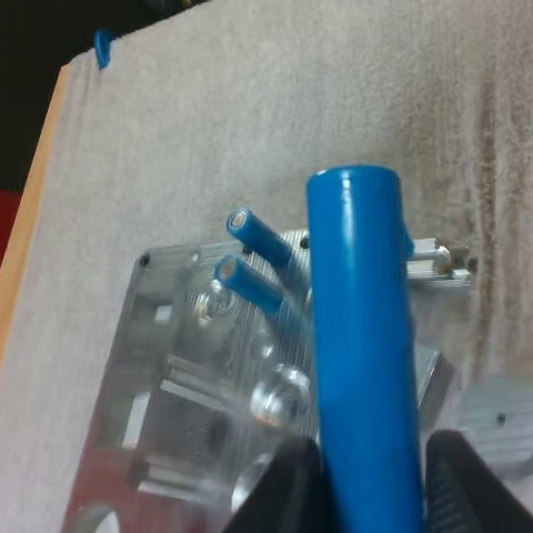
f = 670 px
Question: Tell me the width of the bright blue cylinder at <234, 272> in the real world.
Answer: Somewhere near 1.7 cm.

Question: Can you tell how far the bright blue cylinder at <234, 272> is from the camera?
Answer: I'd say 38.9 cm.

